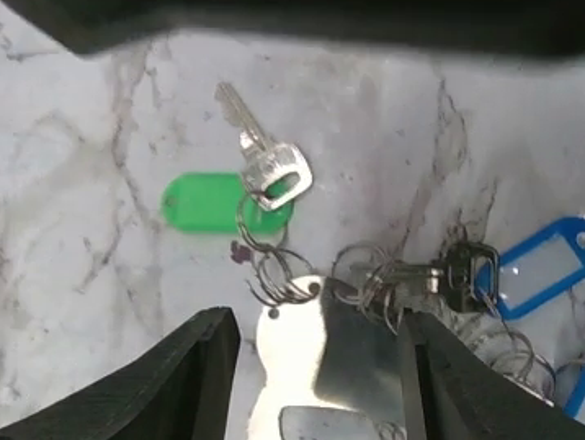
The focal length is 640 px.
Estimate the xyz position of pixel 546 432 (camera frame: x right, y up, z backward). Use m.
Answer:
(0.031, -0.026, -0.075)

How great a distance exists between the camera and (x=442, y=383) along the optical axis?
0.10 m

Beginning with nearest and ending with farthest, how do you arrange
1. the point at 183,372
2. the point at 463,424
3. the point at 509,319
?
the point at 463,424 < the point at 183,372 < the point at 509,319

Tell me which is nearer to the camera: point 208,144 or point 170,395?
point 170,395

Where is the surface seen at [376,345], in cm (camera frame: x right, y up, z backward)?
(3.0, -4.5, -22.6)

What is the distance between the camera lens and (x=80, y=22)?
0.237 feet

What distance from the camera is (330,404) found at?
0.745 feet

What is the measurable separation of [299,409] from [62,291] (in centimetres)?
10.1

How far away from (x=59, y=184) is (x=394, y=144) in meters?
0.13

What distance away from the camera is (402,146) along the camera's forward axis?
0.764ft

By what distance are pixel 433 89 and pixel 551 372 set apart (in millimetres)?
109

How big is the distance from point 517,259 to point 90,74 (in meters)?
0.18

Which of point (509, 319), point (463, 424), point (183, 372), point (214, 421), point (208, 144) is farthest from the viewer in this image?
point (208, 144)

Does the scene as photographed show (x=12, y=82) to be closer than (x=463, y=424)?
No

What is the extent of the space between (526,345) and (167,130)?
0.15m

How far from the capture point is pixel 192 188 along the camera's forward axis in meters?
0.24

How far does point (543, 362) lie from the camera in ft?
0.70

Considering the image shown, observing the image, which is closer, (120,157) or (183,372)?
(183,372)

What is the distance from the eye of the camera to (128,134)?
25.4 centimetres

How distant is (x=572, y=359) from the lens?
213 millimetres

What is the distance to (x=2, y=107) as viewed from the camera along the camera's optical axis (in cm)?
26.5

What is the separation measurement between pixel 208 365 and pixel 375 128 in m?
0.13

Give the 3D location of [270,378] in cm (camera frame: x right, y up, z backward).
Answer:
(-0.8, -5.8, -23.2)
